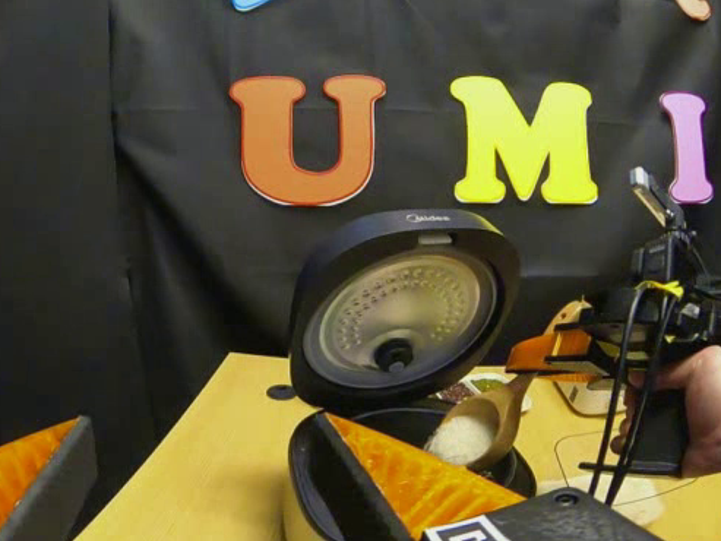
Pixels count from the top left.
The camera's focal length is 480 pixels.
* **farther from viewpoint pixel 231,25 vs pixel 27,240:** pixel 231,25
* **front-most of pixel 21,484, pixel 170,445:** pixel 21,484
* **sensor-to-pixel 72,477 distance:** 4.1in
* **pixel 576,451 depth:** 23.4in
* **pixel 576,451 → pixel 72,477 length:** 26.9in
